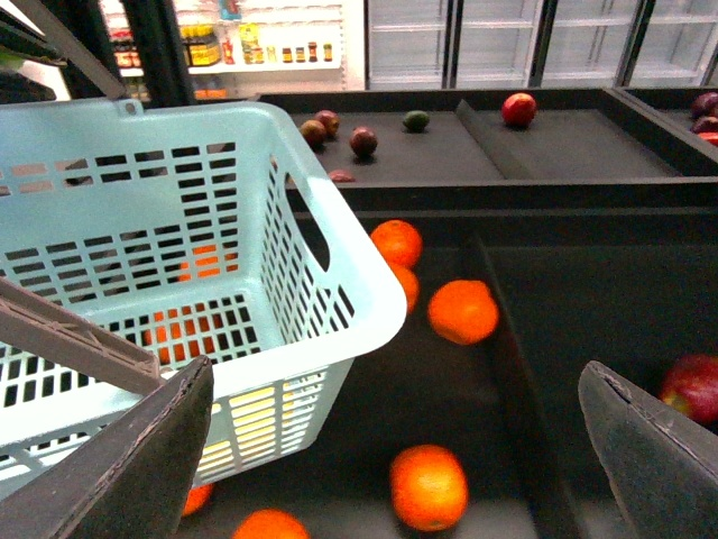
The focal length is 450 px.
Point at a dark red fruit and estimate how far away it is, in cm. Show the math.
Pixel: (362, 140)
Edges: (357, 128), (370, 155)
Size in pixels = sqrt((370 - 357)^2 + (155 - 128)^2) = 30 px
Physical size ≈ 6.5 cm
Distance = focal length * physical size / size in pixels = 450 * 6.5 / 30 = 97.5 cm
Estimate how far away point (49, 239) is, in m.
0.386
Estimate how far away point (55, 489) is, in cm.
6.2
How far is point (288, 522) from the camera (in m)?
0.339
